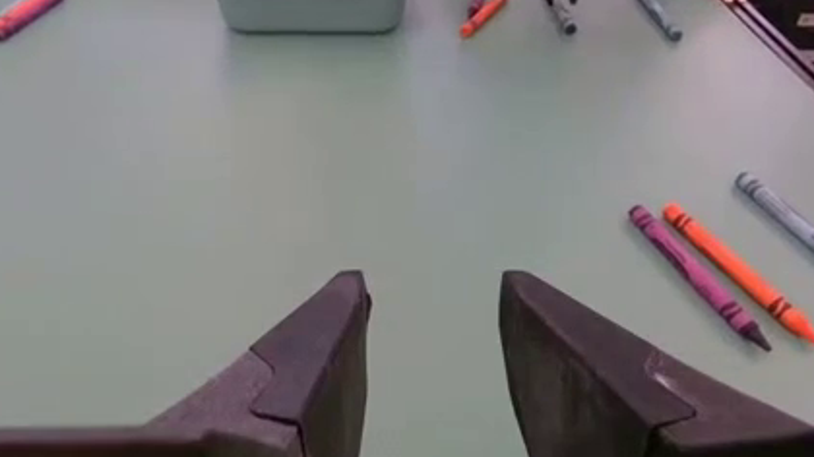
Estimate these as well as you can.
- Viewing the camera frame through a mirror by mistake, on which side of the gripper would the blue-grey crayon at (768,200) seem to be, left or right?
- left
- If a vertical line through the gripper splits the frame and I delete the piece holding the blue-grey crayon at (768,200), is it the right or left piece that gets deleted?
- right
